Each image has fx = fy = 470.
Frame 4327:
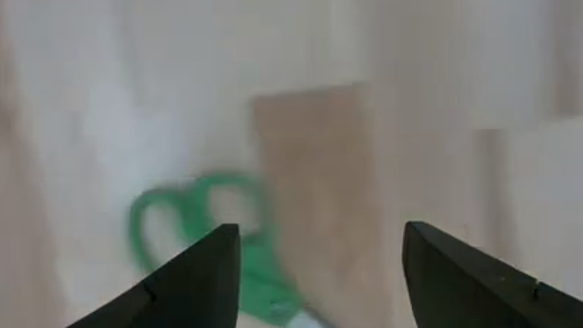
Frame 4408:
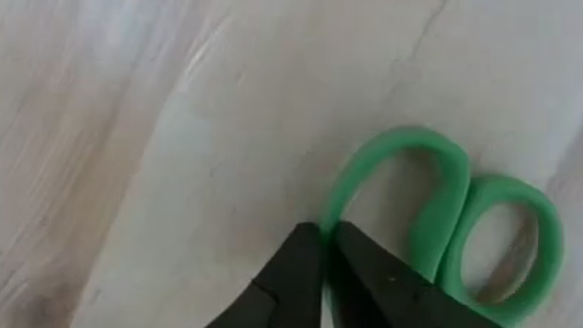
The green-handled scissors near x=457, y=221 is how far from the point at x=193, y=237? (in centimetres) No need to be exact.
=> about 6 cm
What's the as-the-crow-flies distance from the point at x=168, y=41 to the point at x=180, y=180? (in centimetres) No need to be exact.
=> about 3 cm
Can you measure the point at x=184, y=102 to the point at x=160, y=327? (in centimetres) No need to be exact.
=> about 6 cm
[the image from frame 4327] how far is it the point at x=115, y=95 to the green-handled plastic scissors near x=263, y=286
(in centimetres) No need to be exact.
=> about 10 cm
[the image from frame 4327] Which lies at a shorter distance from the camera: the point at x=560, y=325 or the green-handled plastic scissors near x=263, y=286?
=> the point at x=560, y=325
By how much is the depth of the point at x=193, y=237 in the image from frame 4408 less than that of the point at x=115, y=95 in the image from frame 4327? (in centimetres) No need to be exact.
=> 8 cm
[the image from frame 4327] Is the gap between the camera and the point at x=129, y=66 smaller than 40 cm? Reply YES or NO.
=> YES
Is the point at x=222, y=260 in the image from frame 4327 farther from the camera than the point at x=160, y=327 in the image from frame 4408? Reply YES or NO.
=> NO
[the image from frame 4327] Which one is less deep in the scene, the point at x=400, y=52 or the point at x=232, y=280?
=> the point at x=232, y=280
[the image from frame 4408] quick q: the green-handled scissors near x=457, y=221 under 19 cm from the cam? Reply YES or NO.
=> YES
